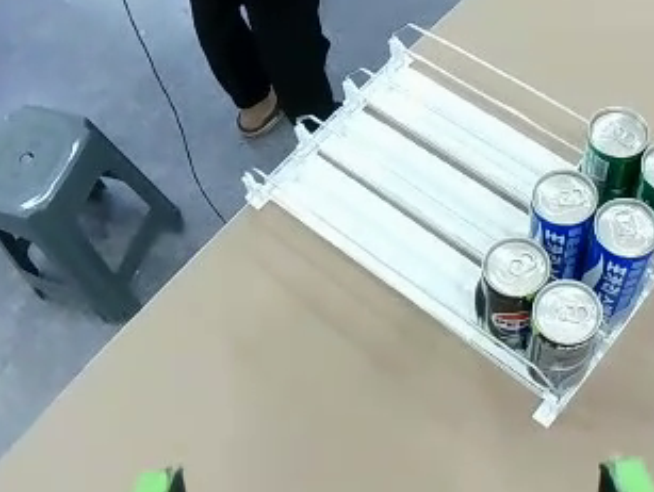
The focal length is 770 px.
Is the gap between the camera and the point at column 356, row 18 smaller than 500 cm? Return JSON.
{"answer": true}

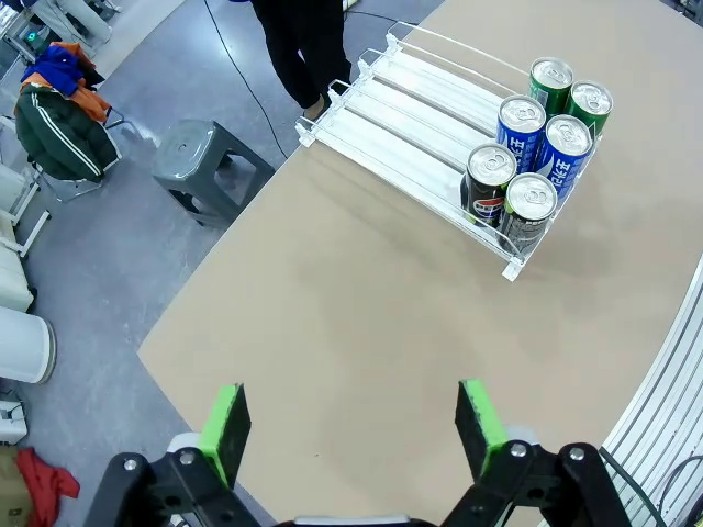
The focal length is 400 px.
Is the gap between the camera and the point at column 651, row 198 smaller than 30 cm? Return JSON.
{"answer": false}

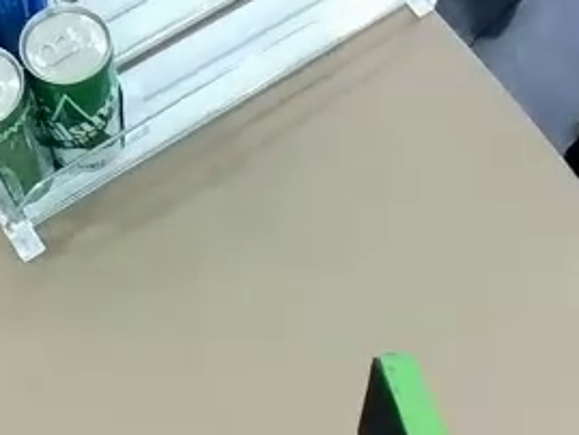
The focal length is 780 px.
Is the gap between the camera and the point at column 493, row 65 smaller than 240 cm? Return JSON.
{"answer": true}

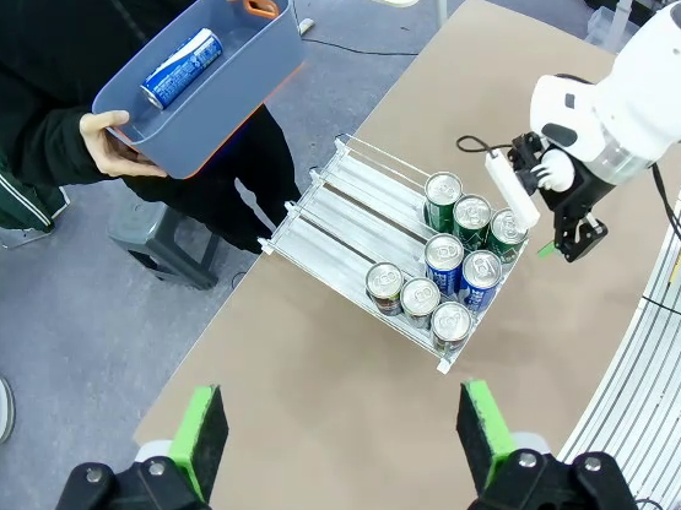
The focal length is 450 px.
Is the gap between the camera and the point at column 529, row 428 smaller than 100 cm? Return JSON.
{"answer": true}

